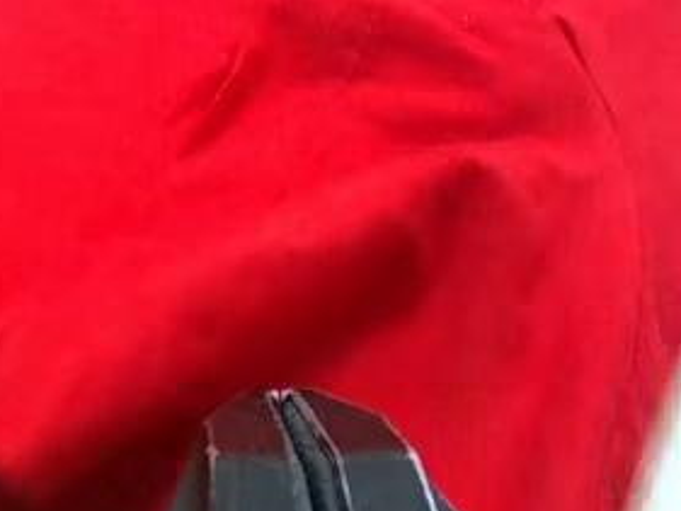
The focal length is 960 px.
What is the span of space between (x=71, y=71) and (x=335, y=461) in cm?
11.5

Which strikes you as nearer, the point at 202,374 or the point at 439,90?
the point at 202,374

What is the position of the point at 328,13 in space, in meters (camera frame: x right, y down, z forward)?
(-0.003, -0.041, 0.168)

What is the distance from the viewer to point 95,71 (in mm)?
166

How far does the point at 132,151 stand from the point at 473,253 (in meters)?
0.058

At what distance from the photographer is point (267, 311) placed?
0.111 metres

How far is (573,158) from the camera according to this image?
0.152 metres

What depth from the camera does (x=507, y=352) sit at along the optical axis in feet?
0.408

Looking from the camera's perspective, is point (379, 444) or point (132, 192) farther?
point (132, 192)

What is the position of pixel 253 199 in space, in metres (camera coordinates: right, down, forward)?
(-0.013, -0.008, 0.141)

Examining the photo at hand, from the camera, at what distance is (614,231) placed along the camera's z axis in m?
0.142

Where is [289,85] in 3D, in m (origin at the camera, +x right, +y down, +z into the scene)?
(-0.009, -0.027, 0.159)

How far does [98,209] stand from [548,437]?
0.072 metres

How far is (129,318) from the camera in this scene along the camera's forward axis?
0.356 feet

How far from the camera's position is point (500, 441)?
0.384ft

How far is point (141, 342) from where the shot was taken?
10.4 centimetres

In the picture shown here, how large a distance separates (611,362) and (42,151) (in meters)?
0.091

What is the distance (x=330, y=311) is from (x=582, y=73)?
0.075 meters

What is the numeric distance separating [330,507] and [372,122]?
0.303 feet

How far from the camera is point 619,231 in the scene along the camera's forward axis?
0.143 metres

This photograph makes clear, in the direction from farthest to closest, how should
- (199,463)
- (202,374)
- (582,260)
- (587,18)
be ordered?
(587,18) → (582,260) → (202,374) → (199,463)

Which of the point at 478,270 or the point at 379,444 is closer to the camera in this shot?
the point at 379,444

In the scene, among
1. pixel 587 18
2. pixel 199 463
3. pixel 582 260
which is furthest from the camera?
pixel 587 18
